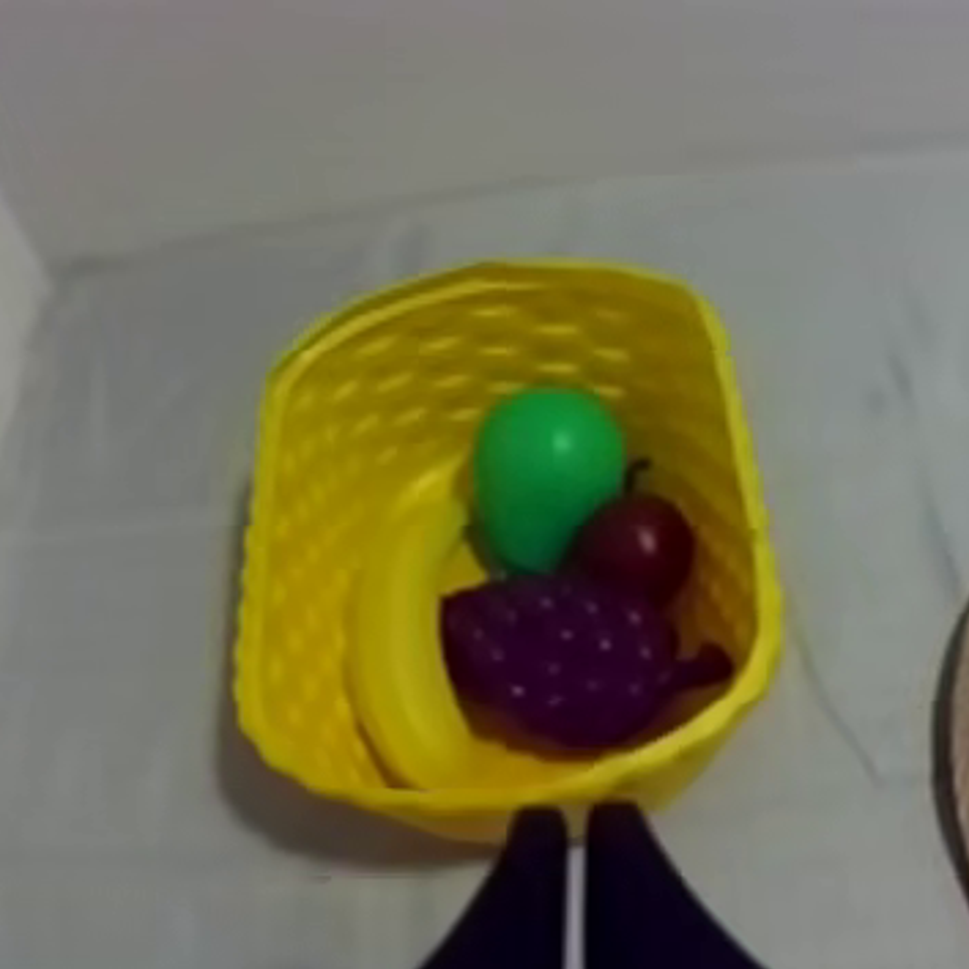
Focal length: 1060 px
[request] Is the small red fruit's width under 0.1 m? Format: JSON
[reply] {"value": true}
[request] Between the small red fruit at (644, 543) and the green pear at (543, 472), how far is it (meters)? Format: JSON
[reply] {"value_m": 0.052}
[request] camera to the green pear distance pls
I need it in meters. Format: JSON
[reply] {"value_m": 0.444}
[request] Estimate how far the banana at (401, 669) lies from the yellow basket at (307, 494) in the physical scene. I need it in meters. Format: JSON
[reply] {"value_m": 0.080}
